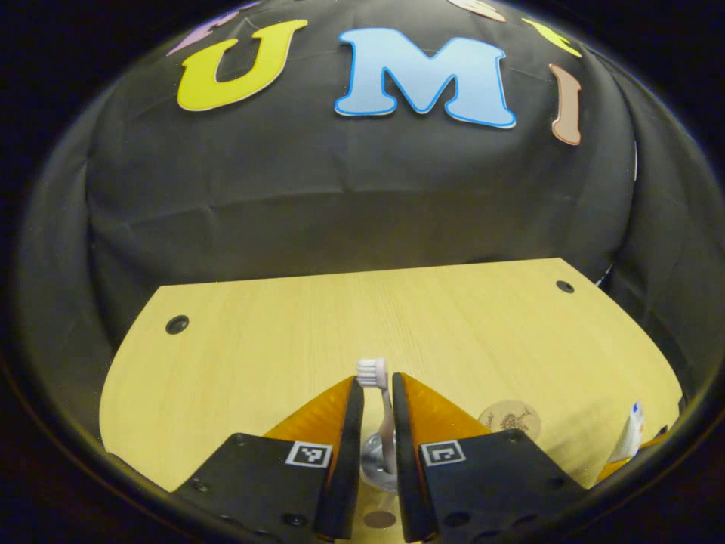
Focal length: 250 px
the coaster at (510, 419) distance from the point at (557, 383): 12.5 cm
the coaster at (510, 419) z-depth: 21.8 cm
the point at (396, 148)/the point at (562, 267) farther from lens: the point at (562, 267)
